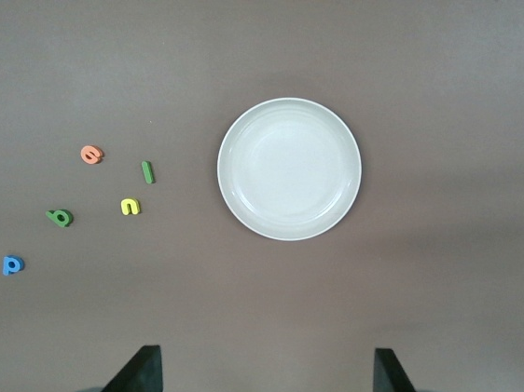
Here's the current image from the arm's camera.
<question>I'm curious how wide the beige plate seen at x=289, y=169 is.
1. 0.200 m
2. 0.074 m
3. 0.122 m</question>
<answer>1. 0.200 m</answer>
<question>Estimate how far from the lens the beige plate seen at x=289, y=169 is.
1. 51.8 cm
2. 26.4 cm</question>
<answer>1. 51.8 cm</answer>
